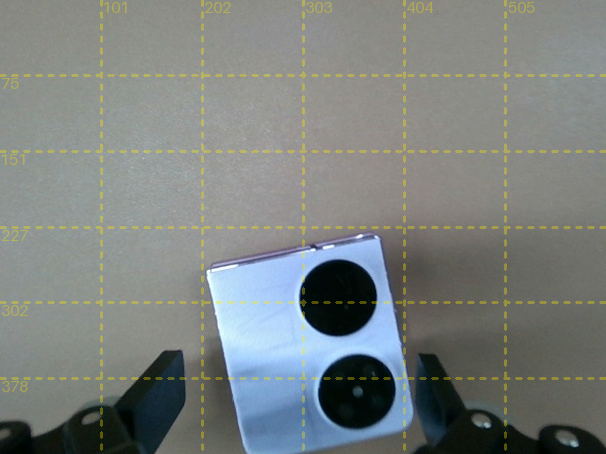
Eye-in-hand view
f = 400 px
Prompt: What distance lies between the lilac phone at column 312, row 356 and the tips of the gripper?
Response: The lilac phone at column 312, row 356 is 0.3 in away.

